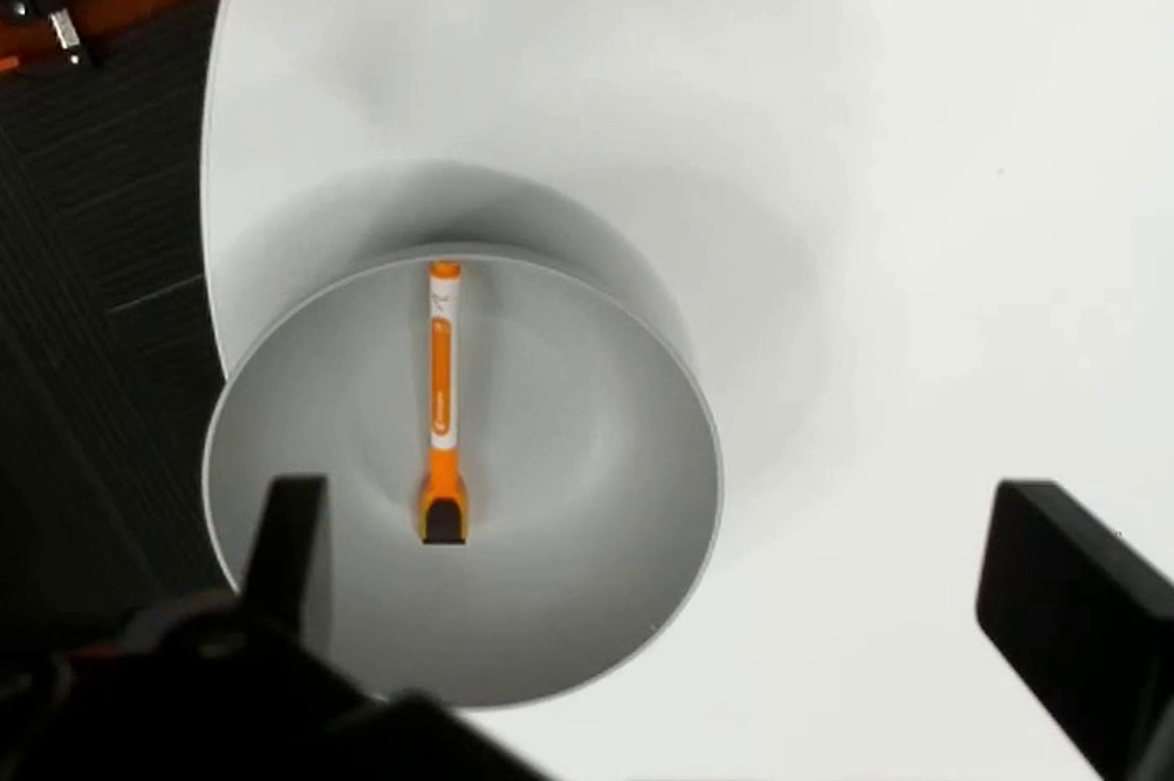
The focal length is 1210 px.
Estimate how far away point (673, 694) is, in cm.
50.9
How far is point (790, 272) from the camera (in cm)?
43.1
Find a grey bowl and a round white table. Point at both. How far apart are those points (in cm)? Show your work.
Grey bowl: at (588, 533), depth ≈ 46.2 cm
Round white table: at (929, 199), depth ≈ 41.7 cm
Offset in the image plane ≈ 16.4 cm
Depth offset = 46.2 - 41.7 = 4.5 cm
Straight-line distance = √(offset in the image plane² + depth offset²) = √(16.4² + 4.5²) = 17.0 cm
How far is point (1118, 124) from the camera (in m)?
0.404
